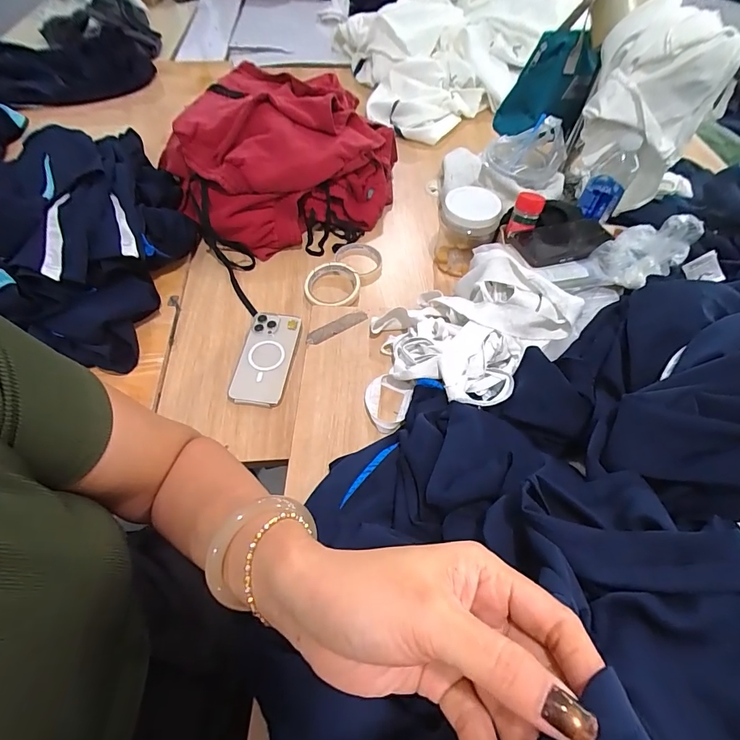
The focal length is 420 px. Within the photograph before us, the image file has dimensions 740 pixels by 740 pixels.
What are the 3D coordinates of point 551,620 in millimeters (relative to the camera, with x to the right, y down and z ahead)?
(75, 104, 172)

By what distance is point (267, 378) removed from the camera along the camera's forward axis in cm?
61.0

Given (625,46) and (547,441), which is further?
(625,46)

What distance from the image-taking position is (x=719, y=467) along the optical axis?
0.316 meters

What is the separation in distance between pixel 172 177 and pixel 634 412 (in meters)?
0.871

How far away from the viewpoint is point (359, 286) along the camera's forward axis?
710 millimetres

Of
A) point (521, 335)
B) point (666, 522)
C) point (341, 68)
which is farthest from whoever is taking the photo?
point (341, 68)

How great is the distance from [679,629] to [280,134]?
79.6 centimetres

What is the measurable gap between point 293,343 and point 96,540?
1.378ft

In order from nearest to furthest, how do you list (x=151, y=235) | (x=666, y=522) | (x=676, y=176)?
1. (x=666, y=522)
2. (x=151, y=235)
3. (x=676, y=176)

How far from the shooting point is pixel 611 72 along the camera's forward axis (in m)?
0.626

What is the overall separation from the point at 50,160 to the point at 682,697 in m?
1.044

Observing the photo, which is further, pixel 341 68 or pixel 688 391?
pixel 341 68

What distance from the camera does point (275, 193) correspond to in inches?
28.36

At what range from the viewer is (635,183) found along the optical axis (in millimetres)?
736

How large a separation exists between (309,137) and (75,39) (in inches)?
33.37

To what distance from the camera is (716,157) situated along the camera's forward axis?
1.055m

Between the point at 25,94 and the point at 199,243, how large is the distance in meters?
0.670

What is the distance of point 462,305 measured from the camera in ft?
1.977

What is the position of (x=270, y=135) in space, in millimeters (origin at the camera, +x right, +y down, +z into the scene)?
(-167, -396, 702)

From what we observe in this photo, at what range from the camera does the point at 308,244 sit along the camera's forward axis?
772 mm

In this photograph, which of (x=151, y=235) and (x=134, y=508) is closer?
(x=134, y=508)

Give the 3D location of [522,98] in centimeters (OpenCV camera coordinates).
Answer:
(26.8, -47.7, 73.0)
